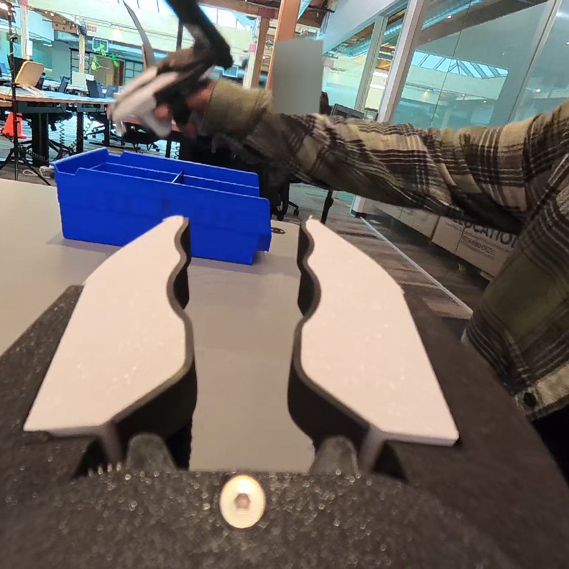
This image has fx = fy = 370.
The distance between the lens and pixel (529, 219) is 421mm.
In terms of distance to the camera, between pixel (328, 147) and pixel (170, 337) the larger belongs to pixel (328, 147).
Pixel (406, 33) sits 3658mm from the camera.
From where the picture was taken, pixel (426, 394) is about 74mm away.
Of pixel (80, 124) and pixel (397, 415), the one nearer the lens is pixel (397, 415).
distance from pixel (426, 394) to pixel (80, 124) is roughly 5271mm
